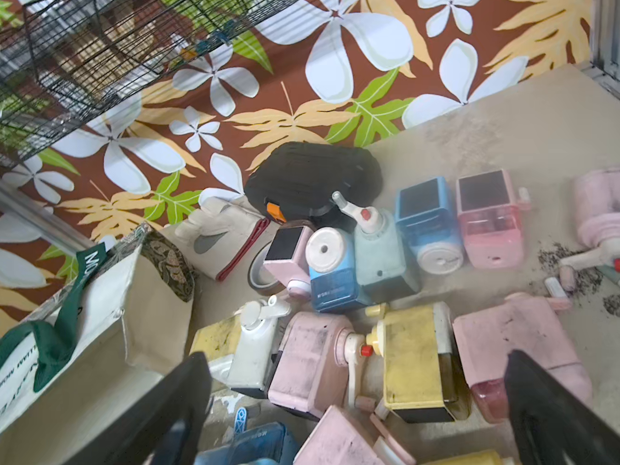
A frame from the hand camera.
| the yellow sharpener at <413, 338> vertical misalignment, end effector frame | Down: 13.9 cm |
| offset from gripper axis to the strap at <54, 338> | Left: 31.9 cm / down: 18.6 cm |
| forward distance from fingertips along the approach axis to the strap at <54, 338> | 16.2 cm |
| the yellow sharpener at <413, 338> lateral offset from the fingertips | Right: 4.9 cm |
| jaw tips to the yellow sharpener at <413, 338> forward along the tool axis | 12.7 cm |
